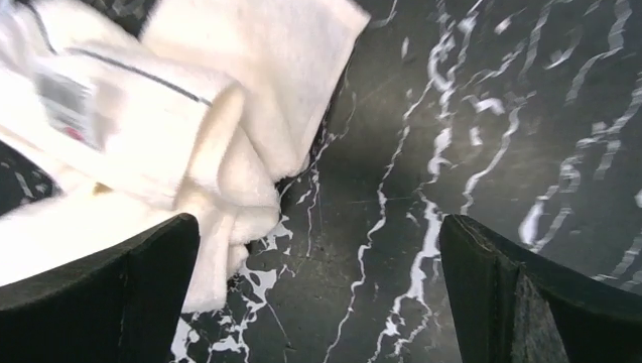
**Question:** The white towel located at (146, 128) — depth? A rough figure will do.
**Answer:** 22 centimetres

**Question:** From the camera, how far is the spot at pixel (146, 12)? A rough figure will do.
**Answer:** 28 centimetres

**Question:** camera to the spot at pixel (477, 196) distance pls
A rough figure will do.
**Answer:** 27 centimetres

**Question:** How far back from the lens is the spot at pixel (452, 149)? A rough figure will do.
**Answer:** 27 centimetres

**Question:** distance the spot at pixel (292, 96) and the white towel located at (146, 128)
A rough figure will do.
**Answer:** 8 centimetres

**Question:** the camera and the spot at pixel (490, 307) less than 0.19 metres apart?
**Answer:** yes

